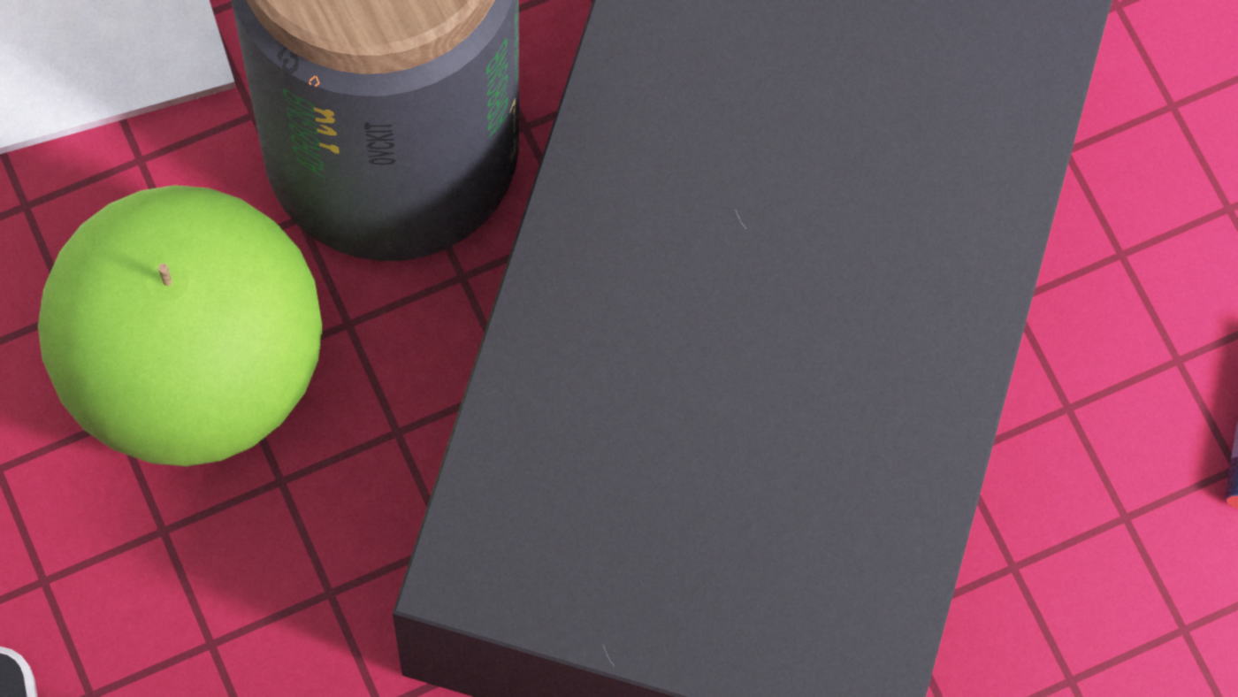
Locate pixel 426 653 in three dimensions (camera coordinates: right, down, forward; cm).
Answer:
(-5.0, 8.0, 83.8)

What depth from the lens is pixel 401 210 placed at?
0.87 metres

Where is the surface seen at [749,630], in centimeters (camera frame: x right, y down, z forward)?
(3.3, 7.1, 80.8)

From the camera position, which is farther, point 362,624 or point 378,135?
point 362,624

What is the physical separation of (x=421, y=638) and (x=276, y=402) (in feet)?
0.26

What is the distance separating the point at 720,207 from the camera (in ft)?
2.77

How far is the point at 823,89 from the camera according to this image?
85.7 cm

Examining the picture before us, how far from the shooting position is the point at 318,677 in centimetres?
87.2

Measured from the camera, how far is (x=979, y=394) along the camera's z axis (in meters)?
0.83

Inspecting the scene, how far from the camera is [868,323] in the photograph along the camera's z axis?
2.741 feet

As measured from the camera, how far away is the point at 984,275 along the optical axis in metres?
0.84

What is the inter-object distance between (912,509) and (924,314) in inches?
2.09

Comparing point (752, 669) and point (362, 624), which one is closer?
point (752, 669)

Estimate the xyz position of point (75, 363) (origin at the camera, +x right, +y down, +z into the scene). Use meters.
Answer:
(-0.143, 0.004, 0.840)

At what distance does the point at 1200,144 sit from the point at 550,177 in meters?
0.21

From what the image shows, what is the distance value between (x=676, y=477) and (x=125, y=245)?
15.7 cm

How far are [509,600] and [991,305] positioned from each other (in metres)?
0.15

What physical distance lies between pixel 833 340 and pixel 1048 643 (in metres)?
0.12

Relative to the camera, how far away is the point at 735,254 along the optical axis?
0.84 meters

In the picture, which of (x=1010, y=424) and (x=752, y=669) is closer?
(x=752, y=669)

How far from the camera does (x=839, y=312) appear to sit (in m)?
0.84
